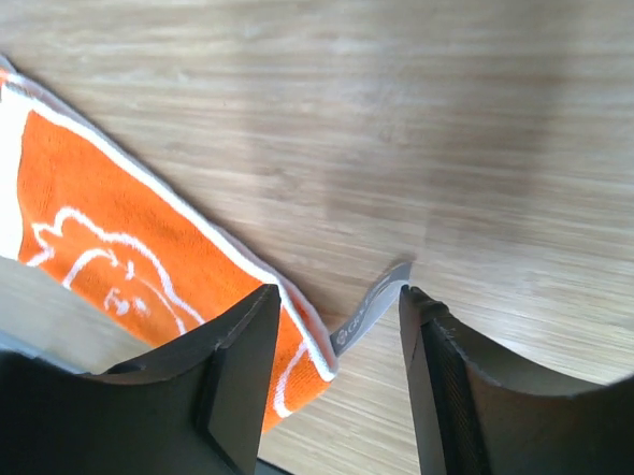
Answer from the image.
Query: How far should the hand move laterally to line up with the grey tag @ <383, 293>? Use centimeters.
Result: 1.9 centimeters right
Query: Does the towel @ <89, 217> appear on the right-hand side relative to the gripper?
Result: nope
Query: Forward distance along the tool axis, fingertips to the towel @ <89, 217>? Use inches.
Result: approximately 3.4 inches
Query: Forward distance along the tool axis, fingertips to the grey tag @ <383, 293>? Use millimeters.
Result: approximately 18 millimeters
